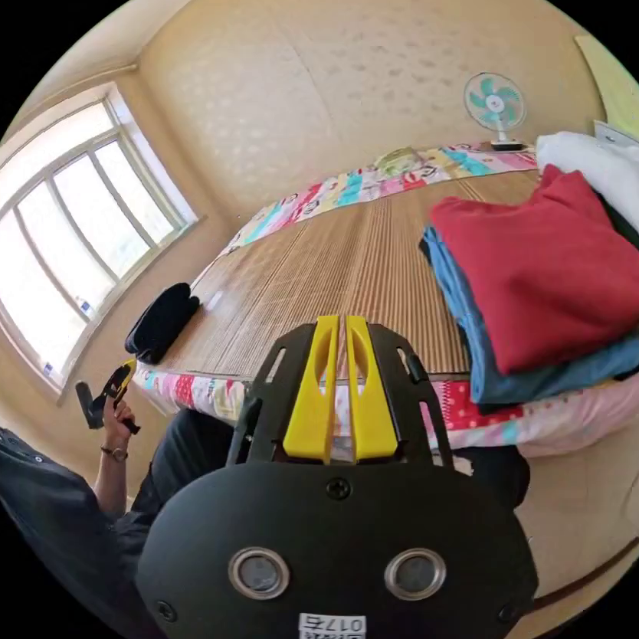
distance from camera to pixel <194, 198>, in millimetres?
1923 millimetres

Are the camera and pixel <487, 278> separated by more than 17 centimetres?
yes

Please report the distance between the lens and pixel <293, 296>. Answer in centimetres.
63.4 centimetres

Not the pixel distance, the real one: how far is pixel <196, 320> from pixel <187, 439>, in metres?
0.566 metres

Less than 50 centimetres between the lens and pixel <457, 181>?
no

